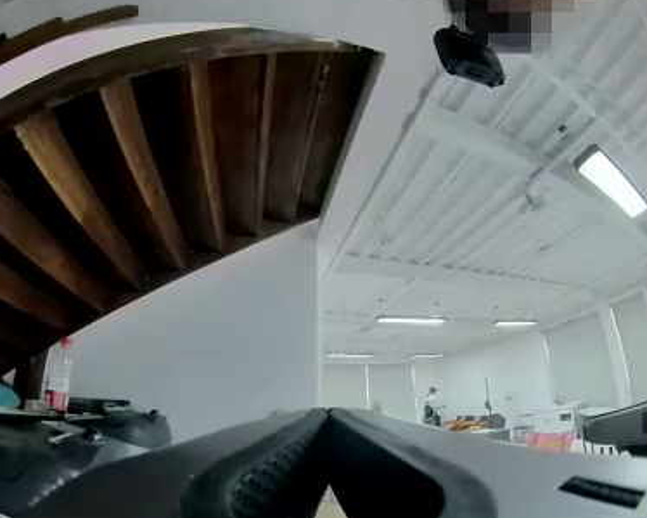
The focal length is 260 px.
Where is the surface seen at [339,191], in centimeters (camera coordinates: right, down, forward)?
(9.9, -41.4, 158.0)

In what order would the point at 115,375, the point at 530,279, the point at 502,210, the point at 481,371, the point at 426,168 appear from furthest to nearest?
the point at 481,371
the point at 530,279
the point at 502,210
the point at 426,168
the point at 115,375

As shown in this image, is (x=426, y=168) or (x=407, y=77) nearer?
(x=407, y=77)

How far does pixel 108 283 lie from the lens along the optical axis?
4.144 feet

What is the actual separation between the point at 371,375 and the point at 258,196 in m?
5.532

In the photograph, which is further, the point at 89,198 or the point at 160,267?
the point at 160,267

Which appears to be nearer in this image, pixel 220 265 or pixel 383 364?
pixel 220 265

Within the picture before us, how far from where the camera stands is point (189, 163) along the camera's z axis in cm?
101.5

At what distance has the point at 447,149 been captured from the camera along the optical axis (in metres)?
1.569

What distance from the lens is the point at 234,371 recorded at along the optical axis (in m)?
1.395

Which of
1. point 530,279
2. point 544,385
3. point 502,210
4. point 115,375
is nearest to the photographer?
point 115,375

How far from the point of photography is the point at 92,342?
47.05 inches

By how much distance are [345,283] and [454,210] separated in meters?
1.602

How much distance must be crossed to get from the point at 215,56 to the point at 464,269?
3.239 metres

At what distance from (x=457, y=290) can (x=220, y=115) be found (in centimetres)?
352.3

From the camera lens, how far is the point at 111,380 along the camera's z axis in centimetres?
114.7

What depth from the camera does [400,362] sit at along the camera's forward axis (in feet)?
18.972

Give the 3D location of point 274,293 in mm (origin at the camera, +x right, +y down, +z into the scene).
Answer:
(-325, 226, 1687)

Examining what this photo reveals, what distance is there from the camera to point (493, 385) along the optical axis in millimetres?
4887

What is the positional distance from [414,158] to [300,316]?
4.254 feet

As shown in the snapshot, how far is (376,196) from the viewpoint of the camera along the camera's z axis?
5.353 ft

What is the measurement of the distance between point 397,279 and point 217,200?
2173mm

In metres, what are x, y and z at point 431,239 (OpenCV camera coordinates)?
(1.066, -0.198, 2.478)
